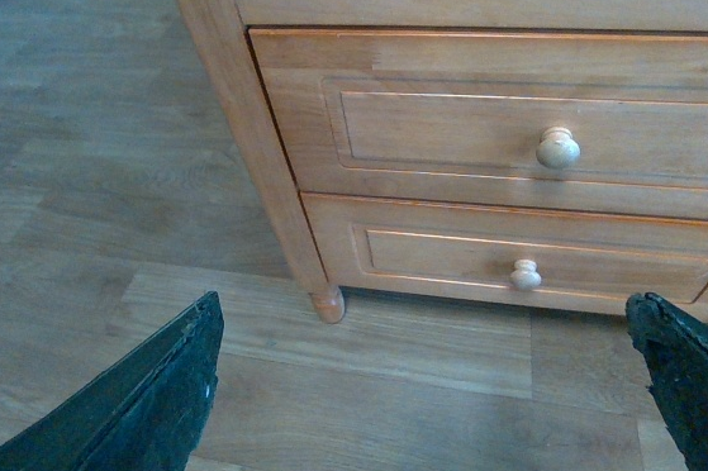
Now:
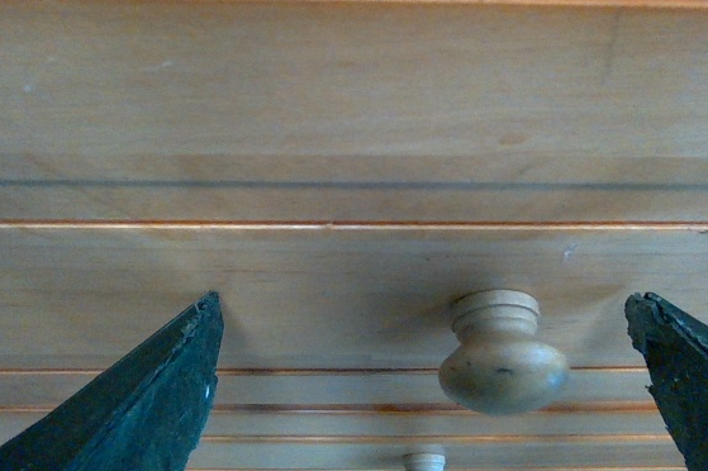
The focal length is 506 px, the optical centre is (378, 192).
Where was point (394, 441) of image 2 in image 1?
[511, 245]
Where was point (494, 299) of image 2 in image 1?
[556, 129]
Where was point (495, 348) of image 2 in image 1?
[555, 140]
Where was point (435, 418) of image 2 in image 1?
[533, 222]
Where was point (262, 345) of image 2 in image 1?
[471, 154]
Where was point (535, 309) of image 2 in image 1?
[570, 134]
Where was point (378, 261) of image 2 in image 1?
[519, 112]
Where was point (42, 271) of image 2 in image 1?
[415, 114]
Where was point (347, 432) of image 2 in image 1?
[489, 233]
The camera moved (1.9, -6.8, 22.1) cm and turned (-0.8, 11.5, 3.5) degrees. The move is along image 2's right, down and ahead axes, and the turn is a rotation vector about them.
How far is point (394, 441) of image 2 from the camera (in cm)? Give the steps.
Same point in image 1: (511, 245)
Lens distortion: small
Without the rotation = (511, 245) rotated by (0.8, -11.5, -3.5) degrees = (409, 231)
Shift in y = 231 - 441 = -210 px
Pixels from centre = 231 - 192 = 39 px
Depth = (focal length * move down - pixels from centre * move ahead) / shift = (506 * (-6.8) - 39 * 22.1) / (-210) = (-3440.8 - 861.9) / (-210) = -4302.7 / (-210) = 20.5 cm
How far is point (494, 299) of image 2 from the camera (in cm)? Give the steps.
Same point in image 1: (556, 129)
Lens distortion: small
Without the rotation = (556, 129) rotated by (0.8, -11.5, -3.5) degrees = (444, 118)
Shift in y = 118 - 299 = -181 px
Pixels from centre = 118 - 192 = -74 px
Depth = (focal length * move down - pixels from centre * move ahead) / shift = (506 * (-6.8) - (-74) * 22.1) / (-181) = (-3440.8 - (-1635.4)) / (-181) = -1805.4 / (-181) = 10.0 cm
